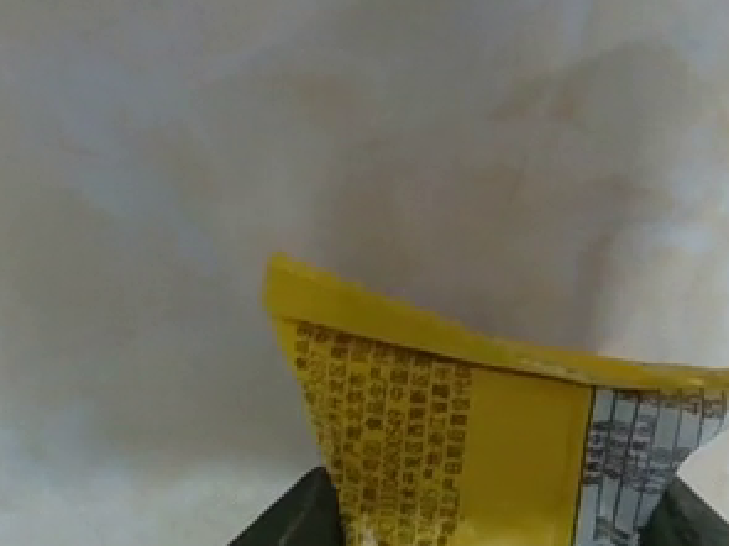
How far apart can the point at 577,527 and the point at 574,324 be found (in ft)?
0.13

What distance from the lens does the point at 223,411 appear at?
0.14 meters

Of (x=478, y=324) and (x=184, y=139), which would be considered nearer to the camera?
(x=184, y=139)

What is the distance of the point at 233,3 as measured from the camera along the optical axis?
12.0 cm

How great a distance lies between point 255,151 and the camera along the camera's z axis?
0.422 feet

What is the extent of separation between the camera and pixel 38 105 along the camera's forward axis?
0.390ft

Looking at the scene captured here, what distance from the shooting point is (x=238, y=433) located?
0.15 m

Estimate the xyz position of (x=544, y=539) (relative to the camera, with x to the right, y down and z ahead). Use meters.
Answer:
(0.022, 0.033, 0.127)

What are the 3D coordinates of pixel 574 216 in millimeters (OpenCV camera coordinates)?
(29, -8, 146)

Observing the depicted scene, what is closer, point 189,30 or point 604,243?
point 189,30

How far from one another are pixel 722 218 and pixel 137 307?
8.4 centimetres

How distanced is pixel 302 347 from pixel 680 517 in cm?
4.6

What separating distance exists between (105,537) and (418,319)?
0.06m

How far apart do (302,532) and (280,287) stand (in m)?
0.03

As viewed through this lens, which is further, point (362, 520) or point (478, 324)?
point (478, 324)

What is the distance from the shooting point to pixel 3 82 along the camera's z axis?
117 millimetres

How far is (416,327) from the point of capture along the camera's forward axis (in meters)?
0.12

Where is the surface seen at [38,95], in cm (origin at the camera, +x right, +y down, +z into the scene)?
(-3.4, -1.8, 11.9)

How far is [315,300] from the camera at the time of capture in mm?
120

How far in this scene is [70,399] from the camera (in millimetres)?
138

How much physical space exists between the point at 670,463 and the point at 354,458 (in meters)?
0.04
